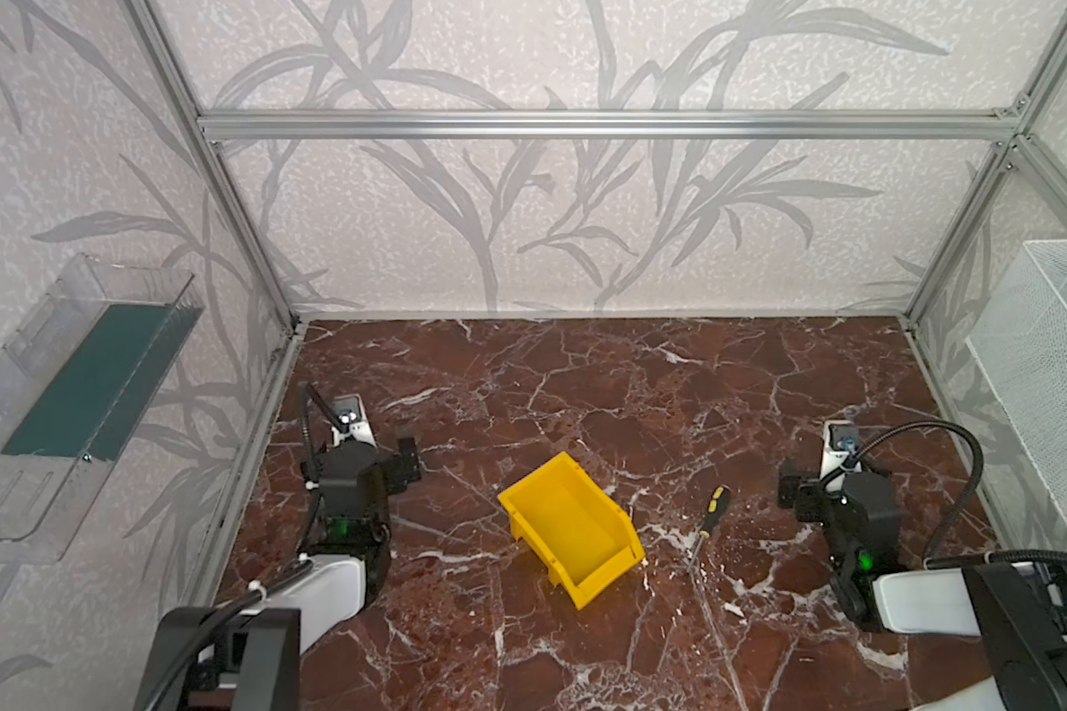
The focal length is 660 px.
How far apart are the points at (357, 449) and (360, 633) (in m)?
0.300
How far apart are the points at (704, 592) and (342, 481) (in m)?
0.509
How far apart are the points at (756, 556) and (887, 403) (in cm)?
38.5
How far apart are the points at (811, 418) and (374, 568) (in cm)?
74.1
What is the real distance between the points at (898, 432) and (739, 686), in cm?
37.0
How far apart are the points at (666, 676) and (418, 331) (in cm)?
72.6
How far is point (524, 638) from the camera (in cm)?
86.5
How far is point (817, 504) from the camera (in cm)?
85.0
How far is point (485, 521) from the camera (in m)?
0.971
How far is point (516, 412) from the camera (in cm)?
110.1
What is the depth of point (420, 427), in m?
1.081
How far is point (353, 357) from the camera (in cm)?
117.7
